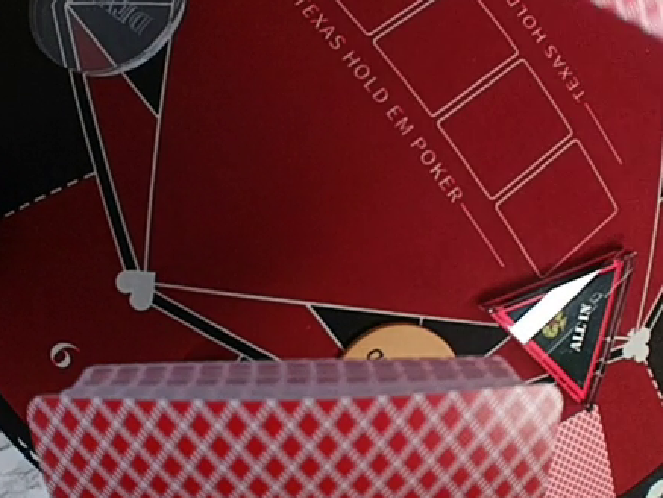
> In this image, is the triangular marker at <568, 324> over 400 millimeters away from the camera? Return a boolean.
false
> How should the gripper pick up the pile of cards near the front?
Squeeze gently from opposite sides, keeping it level.
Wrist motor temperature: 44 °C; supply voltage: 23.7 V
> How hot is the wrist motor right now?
44 °C.
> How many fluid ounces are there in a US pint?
There are 16 US fluid ounces in a US pint.
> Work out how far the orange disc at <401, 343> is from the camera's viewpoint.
184 millimeters
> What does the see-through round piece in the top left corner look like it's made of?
Clear plastic or acrylic.
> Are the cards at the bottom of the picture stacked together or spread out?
They're stacked together in a neat pile.
